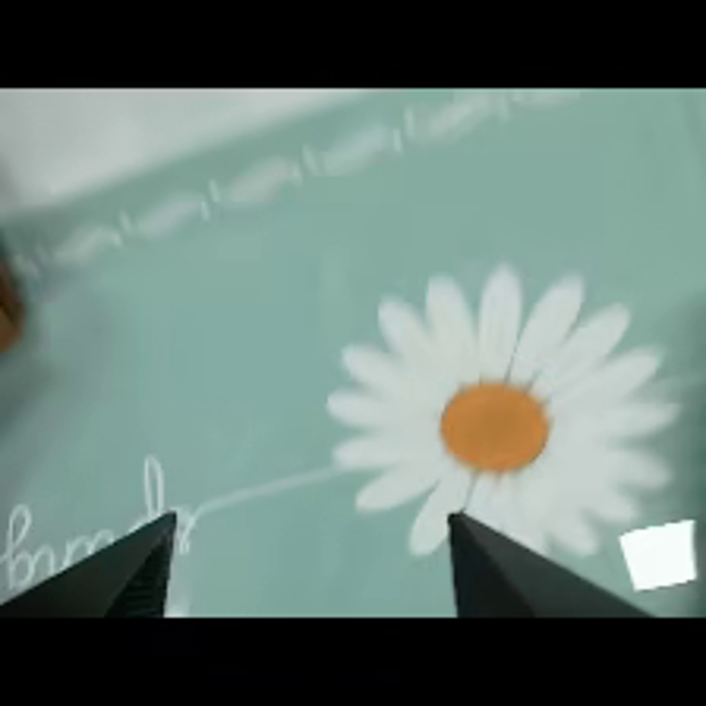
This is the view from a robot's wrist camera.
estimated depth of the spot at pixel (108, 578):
148 millimetres
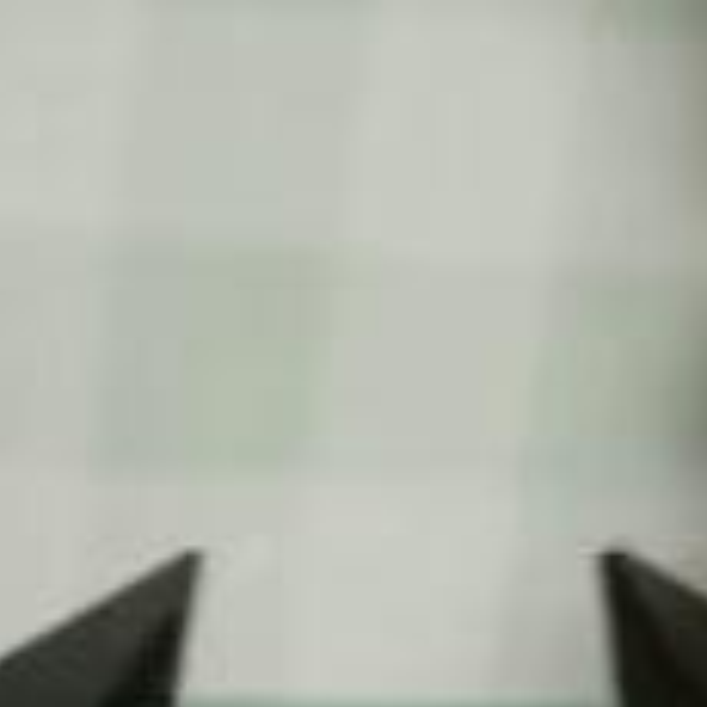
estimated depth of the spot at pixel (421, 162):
272 millimetres
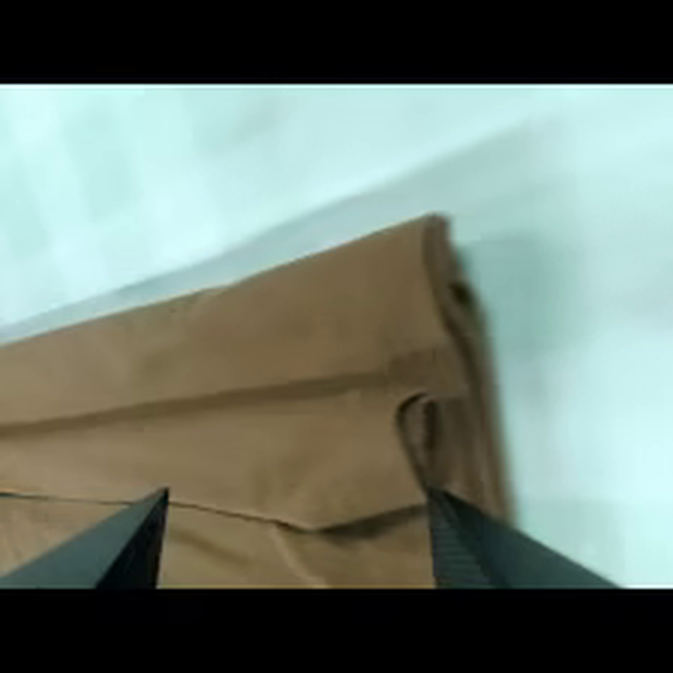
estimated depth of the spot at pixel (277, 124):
211 millimetres
